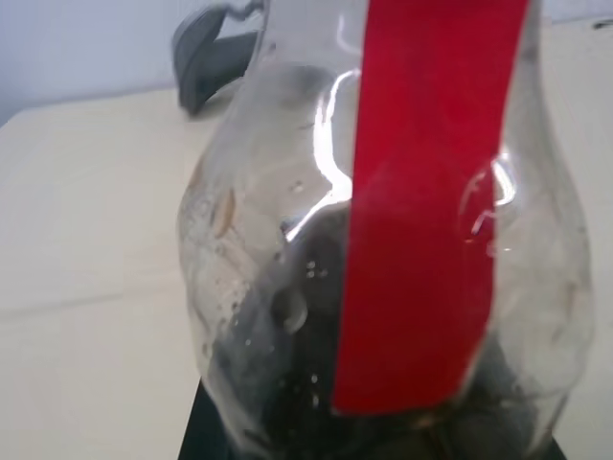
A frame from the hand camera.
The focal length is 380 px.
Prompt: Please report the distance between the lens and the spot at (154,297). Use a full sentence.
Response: Measured from the camera, the spot at (154,297) is 21 cm away.

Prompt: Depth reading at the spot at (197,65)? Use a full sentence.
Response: In this image, the depth of the spot at (197,65) is roughly 35 cm.

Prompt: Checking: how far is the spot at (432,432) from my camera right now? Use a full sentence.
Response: The estimated depth of the spot at (432,432) from the camera is 6 cm.

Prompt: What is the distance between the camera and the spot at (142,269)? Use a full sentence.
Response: The distance between the lens and the spot at (142,269) is 23 cm.

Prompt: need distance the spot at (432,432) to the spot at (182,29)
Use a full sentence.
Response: The spot at (432,432) and the spot at (182,29) sit about 38 cm from each other.

